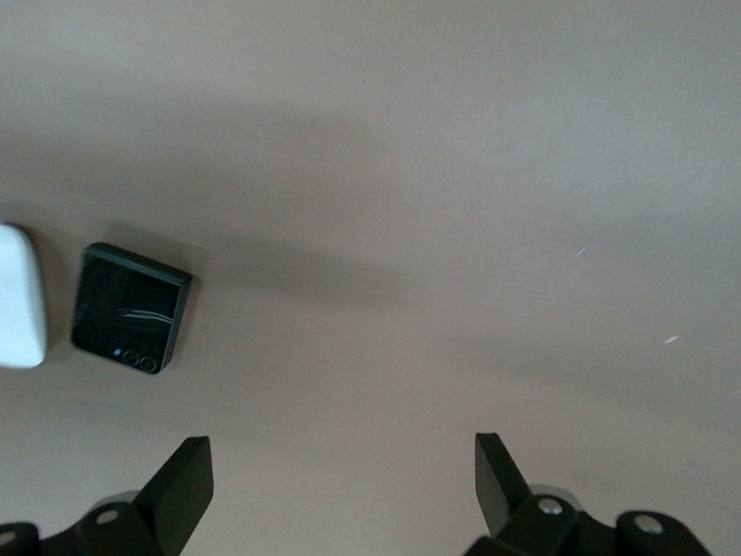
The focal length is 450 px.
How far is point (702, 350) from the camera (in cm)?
32.1
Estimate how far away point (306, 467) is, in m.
0.369
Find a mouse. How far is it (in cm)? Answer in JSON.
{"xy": [20, 295], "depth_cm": 31.7}
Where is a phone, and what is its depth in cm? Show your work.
Location: (130, 307)
Edges: (78, 292), (179, 325)
Size in the image = sqrt((179 - 78)^2 + (325 - 292)^2) = 106 px
True size: about 7.3 cm
Depth = focal length * true size / size in the image = 450 * 7.3 / 106 = 31.0 cm
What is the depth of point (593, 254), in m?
0.303
